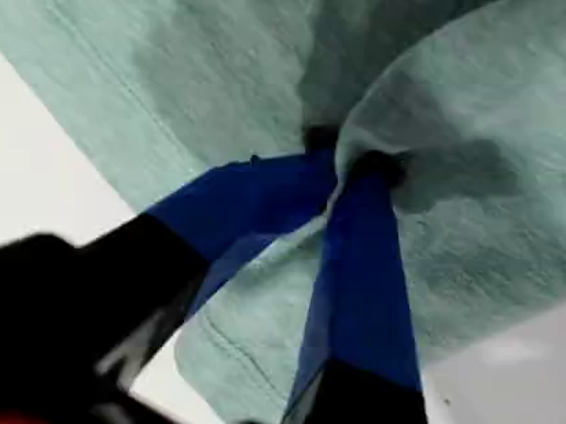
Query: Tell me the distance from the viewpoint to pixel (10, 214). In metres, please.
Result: Roughly 0.21 m
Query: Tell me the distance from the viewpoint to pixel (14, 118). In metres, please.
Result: Roughly 0.19 m
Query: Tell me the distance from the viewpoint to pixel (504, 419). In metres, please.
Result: Roughly 0.17 m
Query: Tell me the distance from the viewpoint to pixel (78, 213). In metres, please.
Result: Roughly 0.20 m
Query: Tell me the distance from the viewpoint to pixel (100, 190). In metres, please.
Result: Roughly 0.19 m
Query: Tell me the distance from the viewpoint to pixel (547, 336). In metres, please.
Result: Roughly 0.15 m
